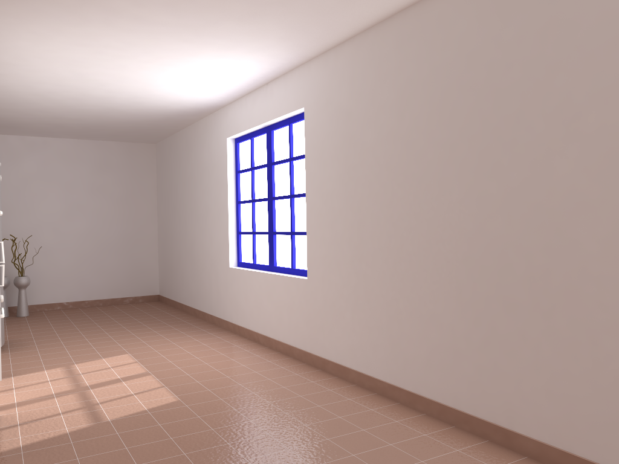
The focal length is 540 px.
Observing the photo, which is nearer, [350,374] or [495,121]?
[495,121]

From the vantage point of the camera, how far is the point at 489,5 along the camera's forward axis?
2786mm

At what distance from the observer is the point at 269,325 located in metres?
5.10

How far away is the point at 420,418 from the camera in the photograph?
318 cm

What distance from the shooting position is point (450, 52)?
9.94 feet

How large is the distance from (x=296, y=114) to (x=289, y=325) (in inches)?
73.8

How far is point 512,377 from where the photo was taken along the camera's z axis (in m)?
2.71

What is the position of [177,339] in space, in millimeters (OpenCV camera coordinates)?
(-1366, 1116, 5542)

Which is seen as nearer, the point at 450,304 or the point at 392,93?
the point at 450,304

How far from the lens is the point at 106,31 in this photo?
3625 millimetres

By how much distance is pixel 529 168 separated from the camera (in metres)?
2.60

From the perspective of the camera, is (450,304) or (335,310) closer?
(450,304)

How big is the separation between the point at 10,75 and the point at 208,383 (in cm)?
314

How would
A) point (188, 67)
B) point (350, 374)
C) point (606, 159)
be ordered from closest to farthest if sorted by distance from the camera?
point (606, 159) → point (350, 374) → point (188, 67)

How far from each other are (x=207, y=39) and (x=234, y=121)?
193cm

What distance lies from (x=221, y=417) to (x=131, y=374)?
1.32 m

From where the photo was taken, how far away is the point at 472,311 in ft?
9.62

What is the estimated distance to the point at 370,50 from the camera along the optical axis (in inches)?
144

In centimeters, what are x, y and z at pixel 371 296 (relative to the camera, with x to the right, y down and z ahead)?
(43, 45, 371)

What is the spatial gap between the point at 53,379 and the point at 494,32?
392cm

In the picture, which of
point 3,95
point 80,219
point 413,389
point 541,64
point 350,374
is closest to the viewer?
point 541,64

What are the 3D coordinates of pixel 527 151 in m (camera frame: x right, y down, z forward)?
(1.06, -0.39, 2.61)

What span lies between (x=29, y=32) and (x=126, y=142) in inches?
187
